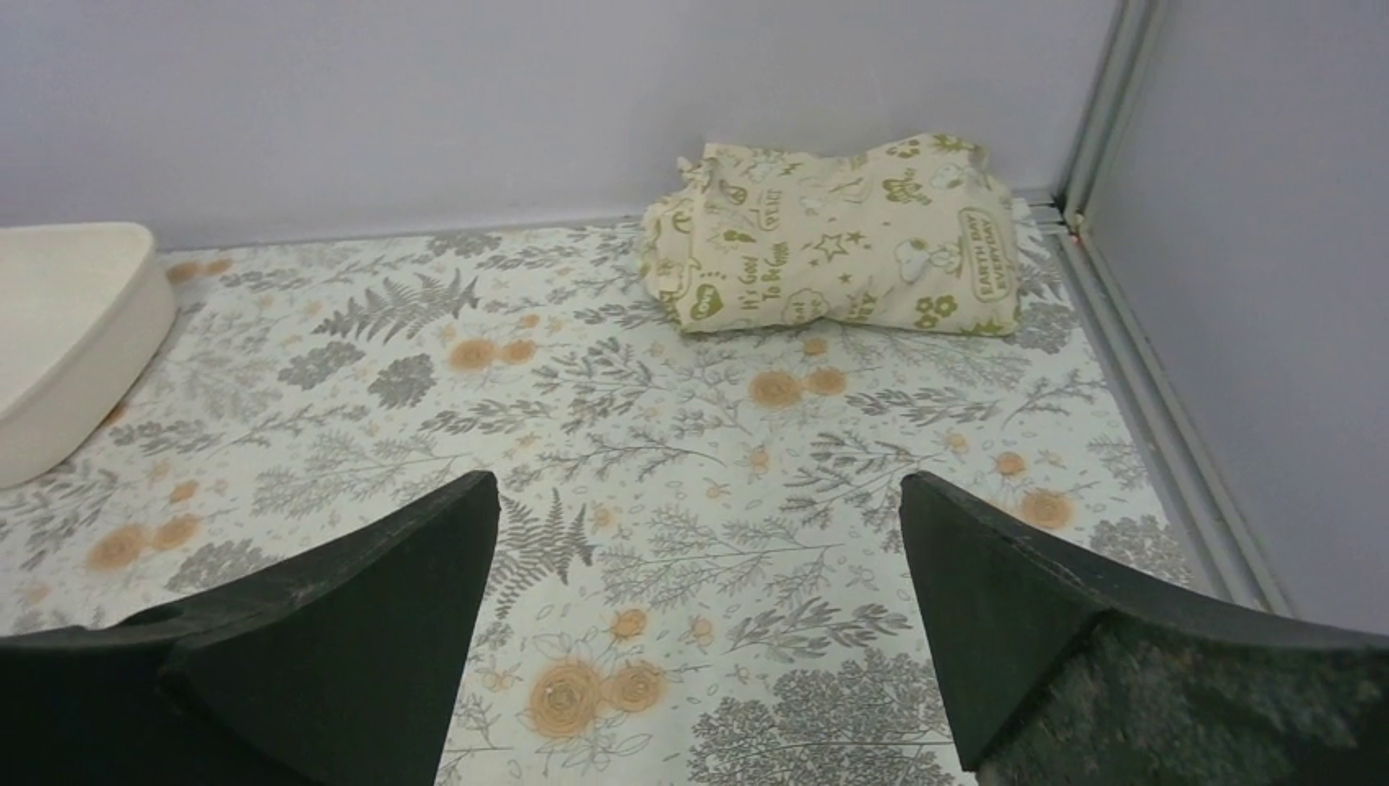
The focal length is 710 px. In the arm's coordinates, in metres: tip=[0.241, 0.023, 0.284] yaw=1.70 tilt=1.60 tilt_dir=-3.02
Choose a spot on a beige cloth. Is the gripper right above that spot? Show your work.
Beige cloth: pixel (865, 238)
Spot straight below the gripper: below the image
Error right in the image: about 0.101 m
Error up in the image: about 0.365 m
Image right, in the arm's axes = (cos(yaw), sin(yaw)) = (cos(1.70), sin(1.70)) = (-0.129, 0.992)
Image up, in the arm's axes = (-sin(yaw), cos(yaw)) = (-0.992, -0.129)
Move = error right * image right + error up * image up = 0.101 * (-0.129, 0.992) + 0.365 * (-0.992, -0.129) = (-0.375, 0.053) m
Target = tip + move = (0.241, 0.023) + (-0.375, 0.053) = (-0.134, 0.076) m
Distance to move = sqrt((-0.375)^2 + 0.053^2) = 0.379 m
Lined up (within 0.02 m)? 0.379 >= 0.02, so no
